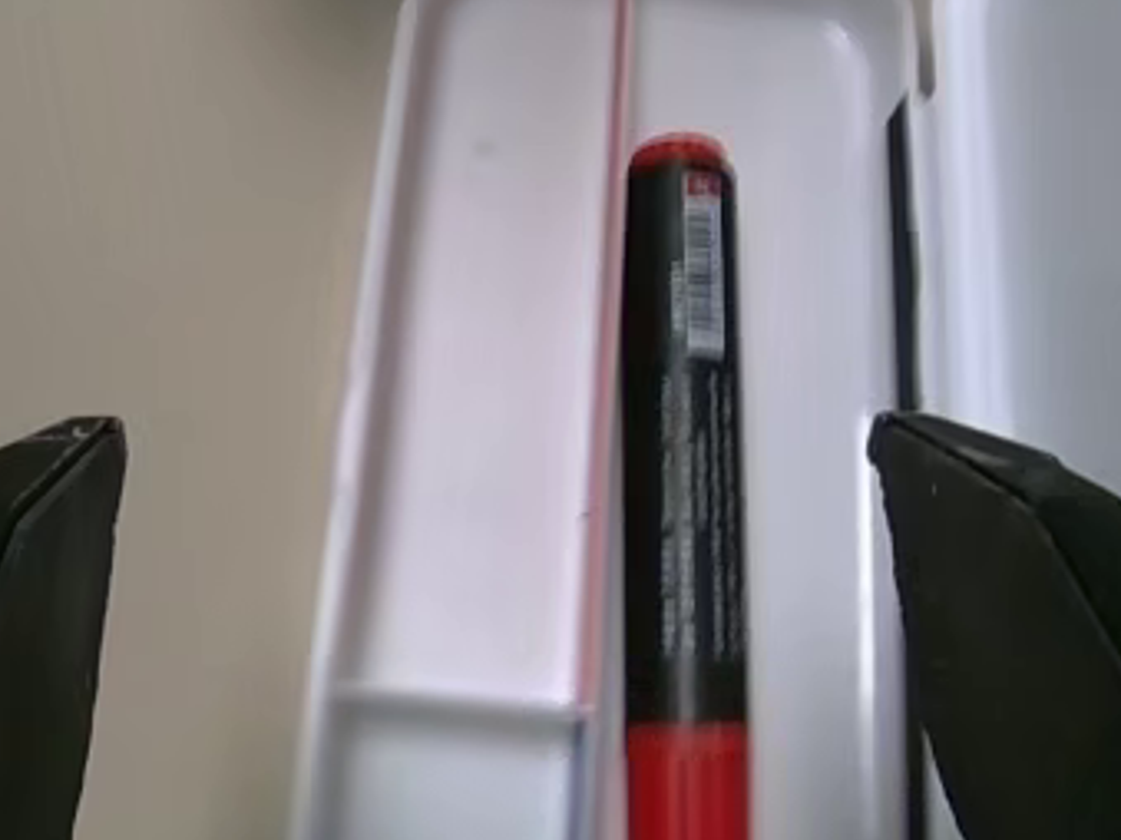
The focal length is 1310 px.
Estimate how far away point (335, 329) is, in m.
0.214
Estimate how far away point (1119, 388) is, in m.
0.168
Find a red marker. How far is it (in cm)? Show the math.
Position in the image: (686, 507)
Endpoints: (627, 557), (746, 556)
Span in the image = √((746 - 627)² + (557 - 556)²) = 119 px
Physical span ≈ 1.7 cm
Distance = focal length × physical span / span in the image = 1310 × 1.7 / 119 = 18.7 cm
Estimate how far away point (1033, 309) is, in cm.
18.8
